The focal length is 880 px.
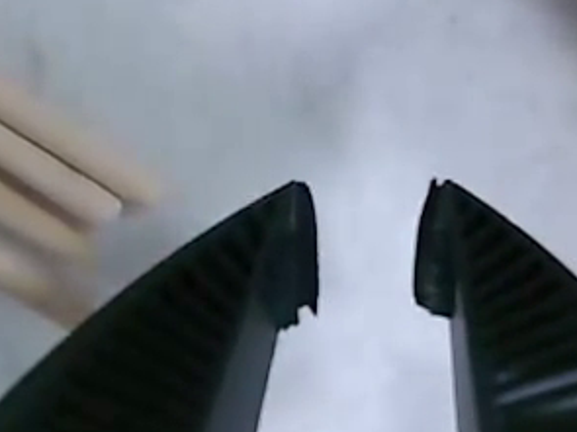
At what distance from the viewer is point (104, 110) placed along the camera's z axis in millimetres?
150

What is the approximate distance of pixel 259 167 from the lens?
6.22 inches

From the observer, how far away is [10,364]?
15.5 centimetres

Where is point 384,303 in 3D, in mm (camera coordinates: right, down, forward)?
(17, 16, 162)

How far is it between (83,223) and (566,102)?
9.1 centimetres

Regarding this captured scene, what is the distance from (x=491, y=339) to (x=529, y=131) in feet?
0.251

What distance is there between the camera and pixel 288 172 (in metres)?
0.159

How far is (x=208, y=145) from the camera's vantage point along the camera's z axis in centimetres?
15.5

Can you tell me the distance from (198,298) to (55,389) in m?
0.021

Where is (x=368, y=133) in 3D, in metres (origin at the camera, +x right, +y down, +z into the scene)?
(0.015, -0.015, 0.161)

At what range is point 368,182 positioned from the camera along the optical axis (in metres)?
0.161

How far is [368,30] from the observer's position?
0.159 meters

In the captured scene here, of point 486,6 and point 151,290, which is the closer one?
point 151,290

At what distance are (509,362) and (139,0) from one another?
9.1 centimetres

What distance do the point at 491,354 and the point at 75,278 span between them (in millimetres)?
82

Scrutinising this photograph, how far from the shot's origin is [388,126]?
161mm

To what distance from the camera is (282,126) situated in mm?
157

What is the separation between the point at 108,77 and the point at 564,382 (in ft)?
0.304

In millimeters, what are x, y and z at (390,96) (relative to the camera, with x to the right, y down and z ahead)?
(19, -22, 160)
